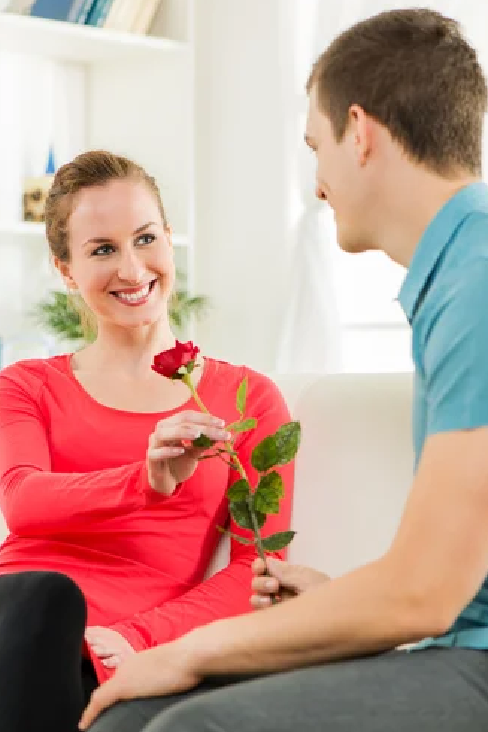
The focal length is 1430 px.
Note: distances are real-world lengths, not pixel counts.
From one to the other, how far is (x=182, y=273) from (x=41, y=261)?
492 mm

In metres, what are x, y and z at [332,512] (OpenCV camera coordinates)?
(0.14, 0.23, 2.26)

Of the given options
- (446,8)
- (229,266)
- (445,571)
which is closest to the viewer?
(445,571)

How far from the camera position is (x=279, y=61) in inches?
185

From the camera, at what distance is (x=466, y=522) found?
4.39 ft

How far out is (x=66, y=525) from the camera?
2174 mm

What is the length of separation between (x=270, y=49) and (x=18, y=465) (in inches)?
113

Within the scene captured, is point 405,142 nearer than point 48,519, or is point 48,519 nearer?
point 405,142

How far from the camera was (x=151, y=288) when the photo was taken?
2.39m

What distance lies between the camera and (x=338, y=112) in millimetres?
1543

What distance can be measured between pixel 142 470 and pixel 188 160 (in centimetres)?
298

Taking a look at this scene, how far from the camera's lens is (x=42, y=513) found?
2166mm

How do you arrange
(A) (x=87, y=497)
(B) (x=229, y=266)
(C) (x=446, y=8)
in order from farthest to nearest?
(B) (x=229, y=266), (C) (x=446, y=8), (A) (x=87, y=497)

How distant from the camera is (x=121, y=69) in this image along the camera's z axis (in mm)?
5063

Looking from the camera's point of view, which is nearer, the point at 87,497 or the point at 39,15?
the point at 87,497

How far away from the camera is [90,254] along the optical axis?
2.39 metres

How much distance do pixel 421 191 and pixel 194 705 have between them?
58cm

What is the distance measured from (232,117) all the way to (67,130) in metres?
0.60

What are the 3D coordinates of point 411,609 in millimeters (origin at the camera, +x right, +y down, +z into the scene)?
(159, 232, 1363)

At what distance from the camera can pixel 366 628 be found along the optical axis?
1.39 metres

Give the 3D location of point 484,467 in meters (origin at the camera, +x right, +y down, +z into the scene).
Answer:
(0.23, 0.10, 1.34)

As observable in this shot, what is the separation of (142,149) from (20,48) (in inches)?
21.5

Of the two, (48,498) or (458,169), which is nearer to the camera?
(458,169)
